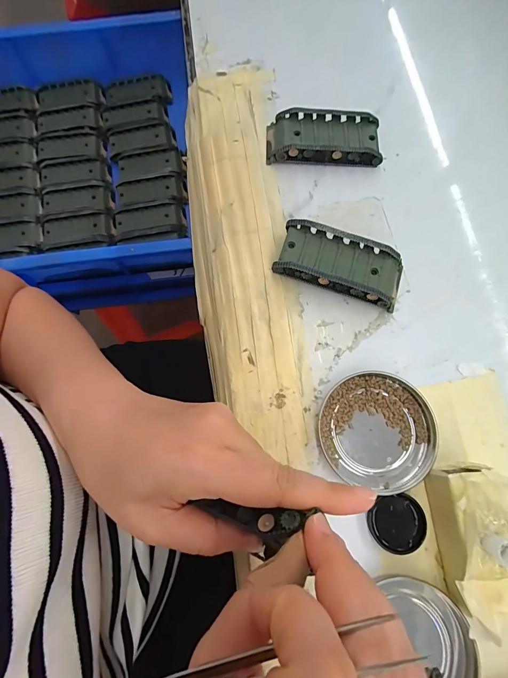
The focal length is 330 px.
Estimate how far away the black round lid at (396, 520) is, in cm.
21.7
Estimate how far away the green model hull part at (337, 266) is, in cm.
25.8
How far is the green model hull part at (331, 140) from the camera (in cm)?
29.3
